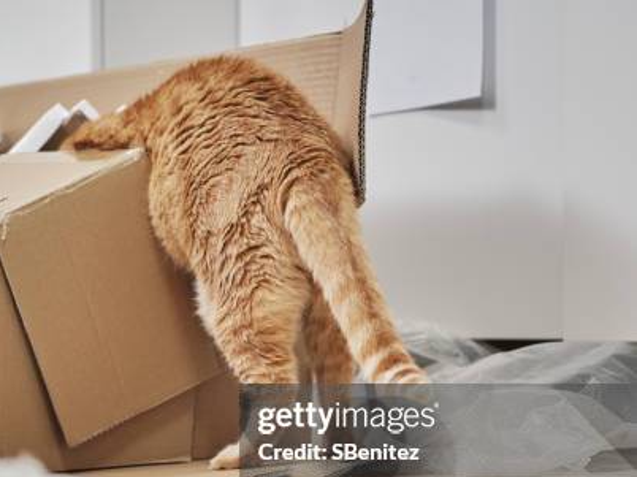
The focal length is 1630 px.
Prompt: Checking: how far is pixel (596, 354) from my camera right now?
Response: Its depth is about 1.81 m.

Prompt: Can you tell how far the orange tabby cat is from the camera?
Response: Roughly 1.69 m from the viewpoint.

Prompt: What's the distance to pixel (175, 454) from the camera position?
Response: I'd estimate 1.80 m.

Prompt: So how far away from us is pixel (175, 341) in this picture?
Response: Its depth is about 1.77 m.

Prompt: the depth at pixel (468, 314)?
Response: Maybe 2.01 m.

